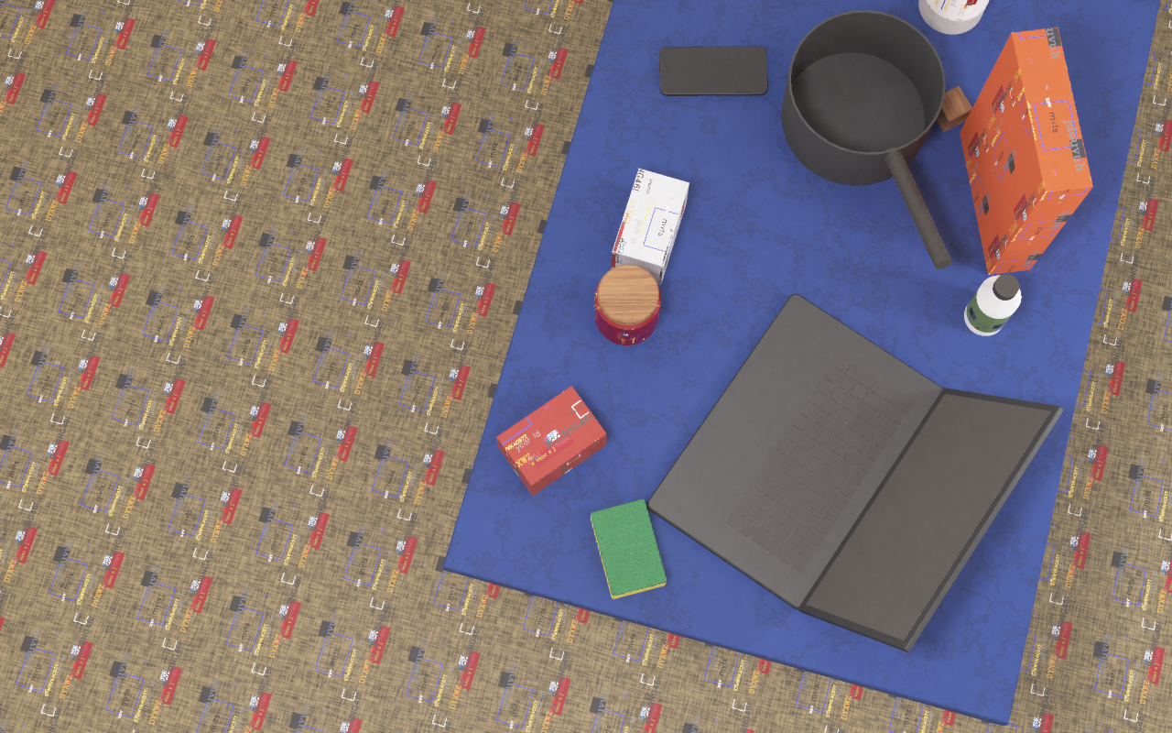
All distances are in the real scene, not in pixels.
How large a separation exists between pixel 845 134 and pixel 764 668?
3.024 feet

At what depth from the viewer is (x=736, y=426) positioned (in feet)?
7.296

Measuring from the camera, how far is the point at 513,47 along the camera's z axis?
122.00 inches

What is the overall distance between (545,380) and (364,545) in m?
0.735

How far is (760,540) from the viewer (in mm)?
2184

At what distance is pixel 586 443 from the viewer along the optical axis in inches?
85.18

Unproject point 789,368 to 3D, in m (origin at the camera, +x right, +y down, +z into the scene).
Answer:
(0.260, 0.003, 2.244)

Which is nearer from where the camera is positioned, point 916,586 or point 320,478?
point 916,586

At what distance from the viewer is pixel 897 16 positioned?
7.841 feet

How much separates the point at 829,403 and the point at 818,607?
0.266m

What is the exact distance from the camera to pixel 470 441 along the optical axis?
9.540 ft

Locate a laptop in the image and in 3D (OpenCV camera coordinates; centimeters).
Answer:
(848, 475), at (32.9, 13.7, 220.7)

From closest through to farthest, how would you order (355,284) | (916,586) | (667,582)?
1. (916,586)
2. (667,582)
3. (355,284)

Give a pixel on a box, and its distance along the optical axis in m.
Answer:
(1025,152), 2.063 m

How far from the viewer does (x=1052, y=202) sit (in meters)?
2.040

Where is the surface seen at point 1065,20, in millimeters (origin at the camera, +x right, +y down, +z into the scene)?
(652, -470, 2388)

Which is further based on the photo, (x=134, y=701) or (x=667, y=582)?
(x=134, y=701)

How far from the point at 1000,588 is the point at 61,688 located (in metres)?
1.503

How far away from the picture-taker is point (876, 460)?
2.212 meters
